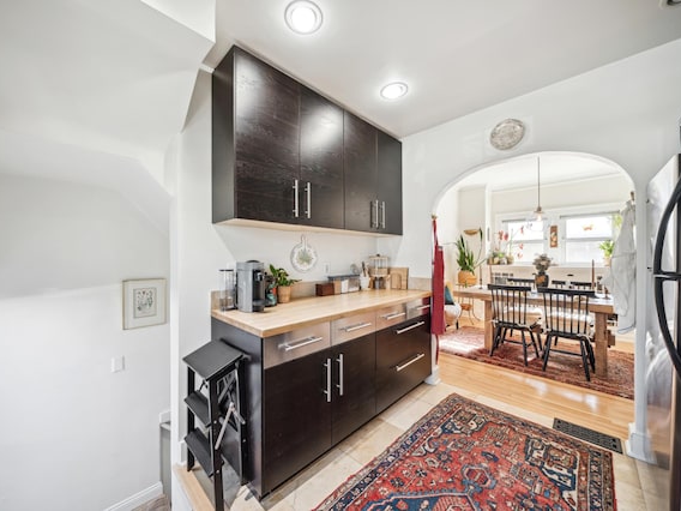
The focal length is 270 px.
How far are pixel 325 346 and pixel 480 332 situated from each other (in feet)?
12.7

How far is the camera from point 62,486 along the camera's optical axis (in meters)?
1.85

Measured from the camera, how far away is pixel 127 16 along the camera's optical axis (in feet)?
3.33

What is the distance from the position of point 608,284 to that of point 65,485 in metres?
4.27

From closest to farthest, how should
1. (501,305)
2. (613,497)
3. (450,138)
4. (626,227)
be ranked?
(613,497) → (626,227) → (450,138) → (501,305)

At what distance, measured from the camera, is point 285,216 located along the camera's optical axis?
179 cm

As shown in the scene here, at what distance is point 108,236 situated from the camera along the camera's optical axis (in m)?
2.04

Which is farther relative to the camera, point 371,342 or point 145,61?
point 371,342

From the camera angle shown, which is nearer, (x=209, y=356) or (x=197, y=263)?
(x=209, y=356)

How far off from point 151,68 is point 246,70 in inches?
20.5

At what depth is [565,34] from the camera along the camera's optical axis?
5.23 feet

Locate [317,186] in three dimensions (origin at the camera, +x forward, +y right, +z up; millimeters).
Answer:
(1999, -181, 513)

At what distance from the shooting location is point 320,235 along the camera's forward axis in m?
2.52

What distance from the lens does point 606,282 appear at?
2118 mm

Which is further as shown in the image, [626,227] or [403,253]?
[403,253]

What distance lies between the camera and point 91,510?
6.46ft

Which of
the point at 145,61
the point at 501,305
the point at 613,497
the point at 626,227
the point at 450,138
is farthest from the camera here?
the point at 501,305

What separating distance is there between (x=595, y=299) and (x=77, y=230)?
198 inches

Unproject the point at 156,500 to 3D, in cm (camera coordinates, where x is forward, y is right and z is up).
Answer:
(225, -159, -212)

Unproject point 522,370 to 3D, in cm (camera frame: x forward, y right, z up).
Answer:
(307, 202, -128)

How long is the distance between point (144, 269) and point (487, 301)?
4.00 metres

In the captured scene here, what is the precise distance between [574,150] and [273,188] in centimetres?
216

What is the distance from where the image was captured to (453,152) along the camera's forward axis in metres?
2.57
